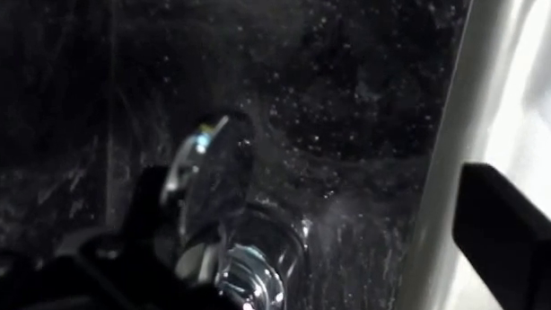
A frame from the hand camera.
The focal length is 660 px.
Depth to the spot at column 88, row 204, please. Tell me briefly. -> Looks like 0.254 m.
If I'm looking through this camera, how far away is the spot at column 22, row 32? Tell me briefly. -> Roughly 0.184 m.
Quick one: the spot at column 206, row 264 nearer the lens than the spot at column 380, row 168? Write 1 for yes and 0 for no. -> 1
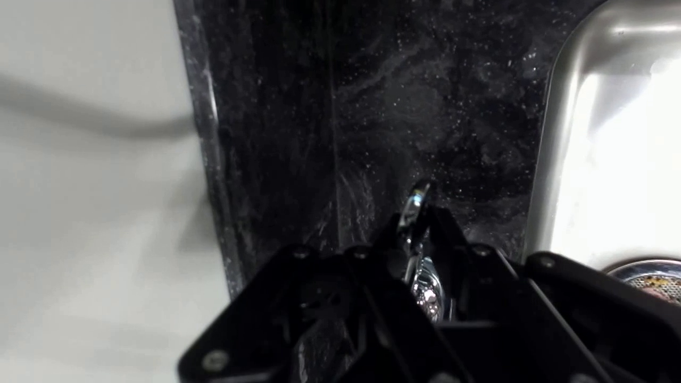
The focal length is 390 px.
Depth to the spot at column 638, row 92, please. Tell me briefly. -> Looks like 0.288 m.
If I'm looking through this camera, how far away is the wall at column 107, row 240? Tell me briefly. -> Roughly 0.127 m.
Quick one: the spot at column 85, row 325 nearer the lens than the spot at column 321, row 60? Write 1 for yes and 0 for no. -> 1
